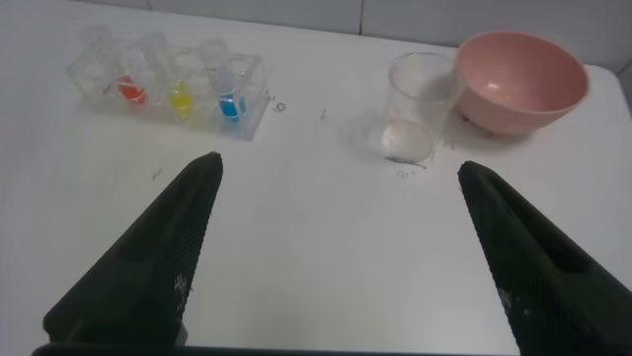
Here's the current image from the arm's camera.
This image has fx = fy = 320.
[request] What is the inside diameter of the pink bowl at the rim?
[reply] ~14.2 cm
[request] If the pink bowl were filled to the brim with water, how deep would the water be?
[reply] ~6.6 cm
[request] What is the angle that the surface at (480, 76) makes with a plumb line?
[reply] ~36 deg
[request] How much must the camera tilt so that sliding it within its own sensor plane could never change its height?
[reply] ~33 deg
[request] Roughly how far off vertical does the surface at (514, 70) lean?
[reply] ~32 deg
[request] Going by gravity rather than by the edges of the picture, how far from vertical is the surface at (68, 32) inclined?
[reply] ~90 deg
